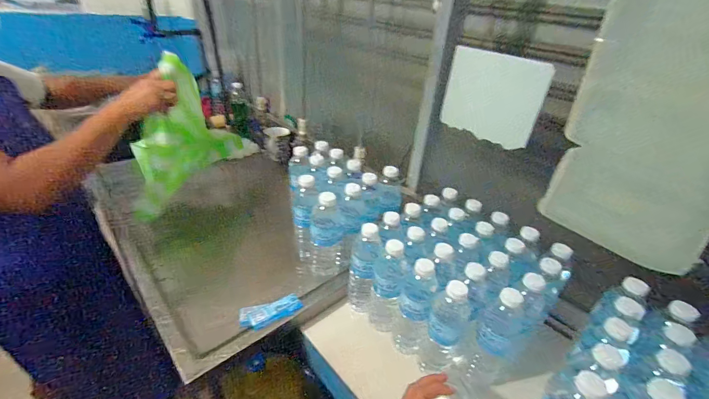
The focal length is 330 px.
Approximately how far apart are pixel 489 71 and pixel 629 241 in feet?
1.312

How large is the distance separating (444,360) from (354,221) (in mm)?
310

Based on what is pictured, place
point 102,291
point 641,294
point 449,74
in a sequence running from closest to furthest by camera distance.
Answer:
point 641,294, point 449,74, point 102,291

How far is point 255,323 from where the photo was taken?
61.9cm

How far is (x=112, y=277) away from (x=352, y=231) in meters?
0.789

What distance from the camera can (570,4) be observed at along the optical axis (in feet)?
2.384

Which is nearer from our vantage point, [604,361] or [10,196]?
[604,361]

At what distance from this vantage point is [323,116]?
1.337 m

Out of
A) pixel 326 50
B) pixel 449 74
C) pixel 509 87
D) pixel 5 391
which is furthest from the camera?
pixel 5 391

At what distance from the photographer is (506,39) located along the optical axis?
830 millimetres

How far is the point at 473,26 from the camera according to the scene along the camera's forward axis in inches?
34.57

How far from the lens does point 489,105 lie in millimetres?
683

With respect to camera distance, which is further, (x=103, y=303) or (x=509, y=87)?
(x=103, y=303)

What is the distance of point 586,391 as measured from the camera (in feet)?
1.293

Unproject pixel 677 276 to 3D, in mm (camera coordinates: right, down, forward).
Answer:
(531, 126, 541)

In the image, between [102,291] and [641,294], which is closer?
[641,294]

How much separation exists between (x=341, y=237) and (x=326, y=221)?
0.046 m

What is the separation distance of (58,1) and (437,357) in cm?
187.1

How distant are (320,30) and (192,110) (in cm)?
69.3

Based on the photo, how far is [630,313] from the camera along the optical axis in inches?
20.35

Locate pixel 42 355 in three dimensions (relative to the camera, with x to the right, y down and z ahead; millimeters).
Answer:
(-813, 407, 858)

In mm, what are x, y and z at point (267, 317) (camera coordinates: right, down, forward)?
(-166, 227, 631)

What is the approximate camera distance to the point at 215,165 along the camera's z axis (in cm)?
95.8
